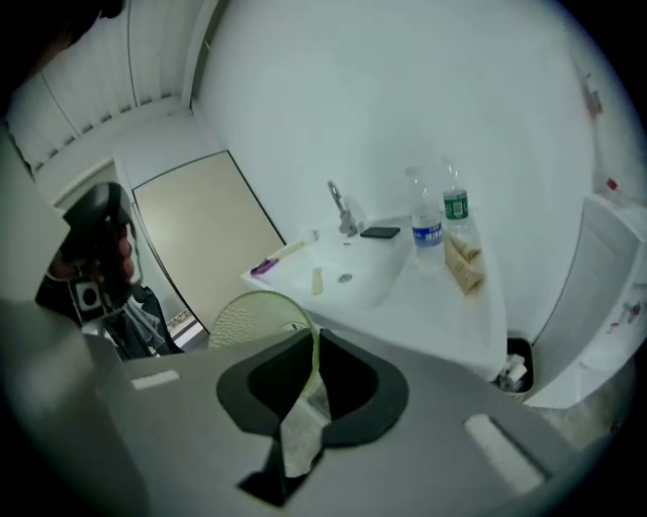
Please report the distance between the lens and the point at (408,323). [cm]
=> Roughly 22.0 centimetres
Tell me how far into the scene the point at (280,225) sits, measured from the camera. [cm]
=> Roughly 124.2 centimetres
Is the point at (383,201) at less than 120 centimetres from the camera? Reply YES or NO.
=> YES
For the point at (245,191) and the point at (383,343), how much farther from the camera is the first? [cm]
=> Roughly 98.7 centimetres
What is the distance between the camera and the point at (192,286)? [cm]
=> Roughly 93.1 centimetres
What is the direct line distance between the point at (192,286) and the point at (408,323)? [cm]
=> Roughly 131.9 centimetres
